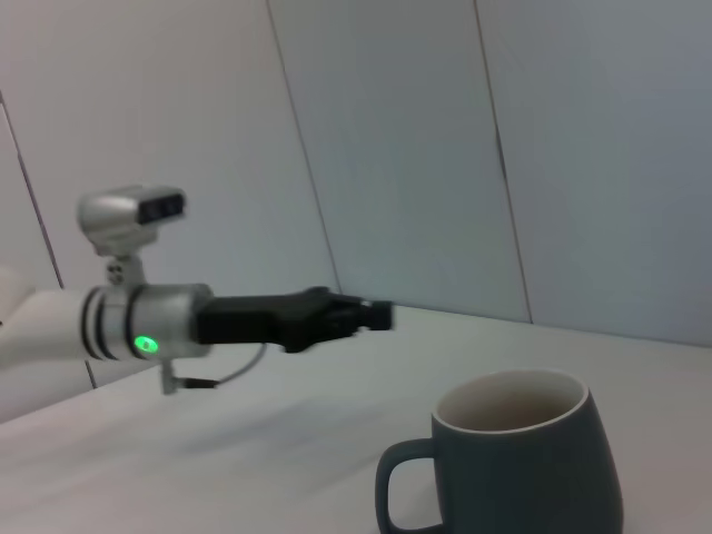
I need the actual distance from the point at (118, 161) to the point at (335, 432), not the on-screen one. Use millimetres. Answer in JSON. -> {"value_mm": 511}
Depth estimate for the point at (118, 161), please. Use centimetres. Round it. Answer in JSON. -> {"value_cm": 88}
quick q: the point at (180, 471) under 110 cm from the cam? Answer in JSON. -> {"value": true}
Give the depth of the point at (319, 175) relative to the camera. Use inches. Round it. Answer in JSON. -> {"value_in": 40}
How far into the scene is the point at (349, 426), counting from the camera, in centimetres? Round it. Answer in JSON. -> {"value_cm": 57}
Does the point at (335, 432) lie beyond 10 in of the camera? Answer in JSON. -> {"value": true}
